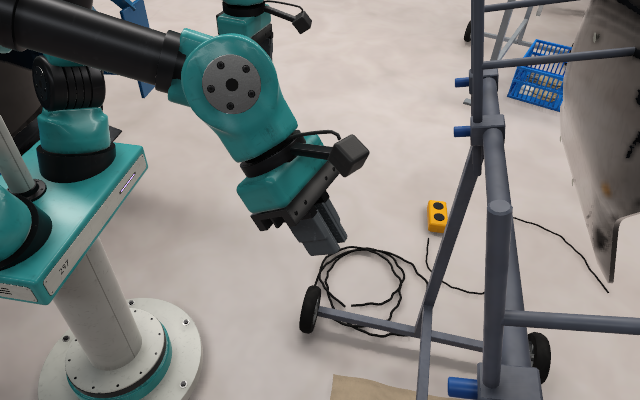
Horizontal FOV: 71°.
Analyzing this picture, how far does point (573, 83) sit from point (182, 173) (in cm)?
191.6

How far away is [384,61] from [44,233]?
3.069 meters

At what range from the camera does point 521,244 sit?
2134 millimetres

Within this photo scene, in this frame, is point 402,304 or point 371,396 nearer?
point 371,396

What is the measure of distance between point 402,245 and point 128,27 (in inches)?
70.92

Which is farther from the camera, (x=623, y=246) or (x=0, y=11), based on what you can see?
(x=623, y=246)

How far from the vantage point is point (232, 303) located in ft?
6.024

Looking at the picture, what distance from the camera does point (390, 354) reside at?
66.53 inches

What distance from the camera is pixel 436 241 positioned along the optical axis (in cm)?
213.1

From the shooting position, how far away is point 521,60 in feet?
2.847

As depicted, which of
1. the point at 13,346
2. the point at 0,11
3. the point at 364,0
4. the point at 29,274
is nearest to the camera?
the point at 0,11

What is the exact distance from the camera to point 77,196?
1067mm

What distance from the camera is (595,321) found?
0.427 m

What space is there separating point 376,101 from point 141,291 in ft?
6.476

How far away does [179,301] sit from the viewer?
1835mm

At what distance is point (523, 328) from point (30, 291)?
89.5 cm

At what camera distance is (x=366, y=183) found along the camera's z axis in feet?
7.989

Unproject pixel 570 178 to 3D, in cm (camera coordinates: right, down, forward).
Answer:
(140.2, -12.0, 252.5)

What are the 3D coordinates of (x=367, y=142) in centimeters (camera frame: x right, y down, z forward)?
(28.7, -34.7, 272.5)

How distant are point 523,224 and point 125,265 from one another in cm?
188.2

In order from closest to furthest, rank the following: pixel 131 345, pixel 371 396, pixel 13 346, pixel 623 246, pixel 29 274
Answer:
pixel 29 274, pixel 131 345, pixel 371 396, pixel 13 346, pixel 623 246

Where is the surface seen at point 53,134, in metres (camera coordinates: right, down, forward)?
(-0.631, -0.155, 1.069)

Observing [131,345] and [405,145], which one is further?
[405,145]
